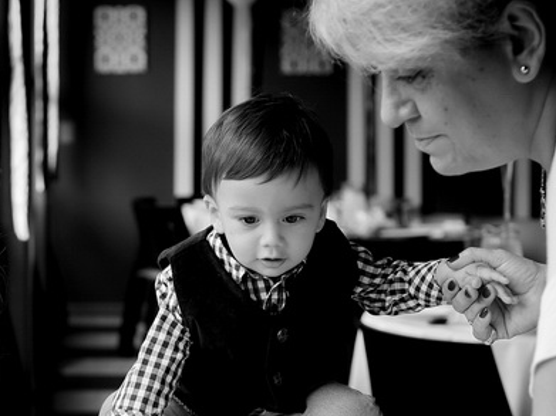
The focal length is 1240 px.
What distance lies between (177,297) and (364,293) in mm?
323

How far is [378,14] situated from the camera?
4.06ft

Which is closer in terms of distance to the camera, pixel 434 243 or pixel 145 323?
pixel 434 243

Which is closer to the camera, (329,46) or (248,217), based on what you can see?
(329,46)

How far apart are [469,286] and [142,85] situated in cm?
949

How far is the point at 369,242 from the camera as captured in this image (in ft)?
18.3

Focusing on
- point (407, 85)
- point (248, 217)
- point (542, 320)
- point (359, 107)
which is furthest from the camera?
point (359, 107)

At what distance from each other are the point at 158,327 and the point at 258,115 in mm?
379

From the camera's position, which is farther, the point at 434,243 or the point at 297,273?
the point at 434,243

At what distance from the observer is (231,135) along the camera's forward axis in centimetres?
193

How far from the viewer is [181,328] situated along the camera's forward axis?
2.00m

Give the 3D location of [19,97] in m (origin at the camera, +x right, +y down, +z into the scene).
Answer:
(-1.30, -0.56, 6.25)

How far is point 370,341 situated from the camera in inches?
159

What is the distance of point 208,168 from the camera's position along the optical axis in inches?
76.9

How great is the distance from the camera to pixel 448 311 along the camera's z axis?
155 inches

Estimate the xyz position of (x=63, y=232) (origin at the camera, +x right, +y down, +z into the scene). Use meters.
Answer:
(-1.91, 0.21, 10.96)

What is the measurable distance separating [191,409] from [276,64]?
942 centimetres

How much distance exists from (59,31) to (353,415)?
906cm

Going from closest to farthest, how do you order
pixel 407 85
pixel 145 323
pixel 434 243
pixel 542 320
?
pixel 542 320, pixel 407 85, pixel 434 243, pixel 145 323

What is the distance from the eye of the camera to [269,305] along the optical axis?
2.01 m

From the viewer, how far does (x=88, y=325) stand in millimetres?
9952

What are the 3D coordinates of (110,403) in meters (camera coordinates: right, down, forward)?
(-0.27, 0.31, 1.96)

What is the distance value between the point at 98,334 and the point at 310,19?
829 centimetres
